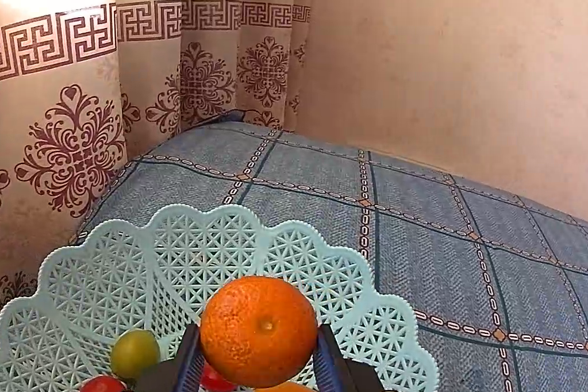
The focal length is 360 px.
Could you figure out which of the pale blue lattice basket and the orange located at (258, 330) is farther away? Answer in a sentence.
Depth comparison of the pale blue lattice basket and the orange located at (258, 330): the farther is the pale blue lattice basket.
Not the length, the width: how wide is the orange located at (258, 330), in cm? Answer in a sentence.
From the image, the width of the orange located at (258, 330) is estimated at 3.6 centimeters.
